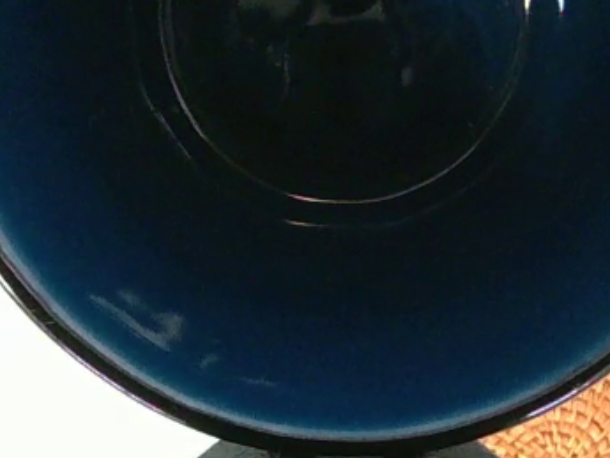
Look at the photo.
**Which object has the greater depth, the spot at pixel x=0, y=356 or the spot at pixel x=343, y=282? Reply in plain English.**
The spot at pixel x=0, y=356, I'd say.

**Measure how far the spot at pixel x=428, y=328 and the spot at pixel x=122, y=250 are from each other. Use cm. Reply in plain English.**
Approximately 4.4 centimeters.

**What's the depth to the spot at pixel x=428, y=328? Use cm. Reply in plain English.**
10.7 centimeters or so.

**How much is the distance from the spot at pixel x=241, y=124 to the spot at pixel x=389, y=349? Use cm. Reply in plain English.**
Roughly 5.5 centimeters.

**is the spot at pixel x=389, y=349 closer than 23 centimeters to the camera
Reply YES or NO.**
YES

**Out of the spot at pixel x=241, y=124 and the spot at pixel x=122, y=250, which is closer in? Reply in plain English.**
That would be the spot at pixel x=122, y=250.

